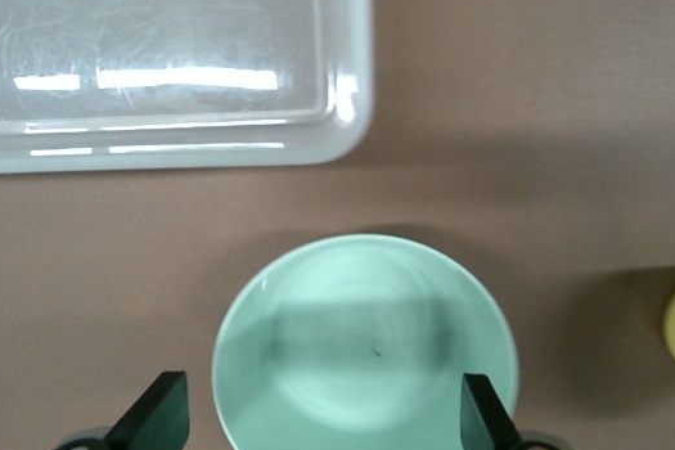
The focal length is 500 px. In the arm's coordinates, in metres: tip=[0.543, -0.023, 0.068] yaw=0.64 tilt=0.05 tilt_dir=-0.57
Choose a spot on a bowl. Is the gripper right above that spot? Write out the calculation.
Bowl: at (346, 346)
Spot straight below the gripper: (330, 329)
Error right in the picture ≈ 0.007 m
Error up in the picture ≈ -0.009 m
Picture right, in the arm's axes = (cos(yaw), sin(yaw)) = (cos(0.64), sin(0.64)) = (0.802, 0.597)
Picture up, in the arm's axes = (-sin(yaw), cos(yaw)) = (-0.597, 0.802)
Move = error right · picture right + error up · picture up = 0.007 · (0.802, 0.597) + (-0.009) · (-0.597, 0.802) = (0.011, -0.003) m
Goal = tip + move = (0.543, -0.023) + (0.011, -0.003) = (0.554, -0.026) m
Length of the move = √(0.011² + (-0.003)²) = 0.011 m
Lined up (within 0.02 m)? 0.011 < 0.02, so yes
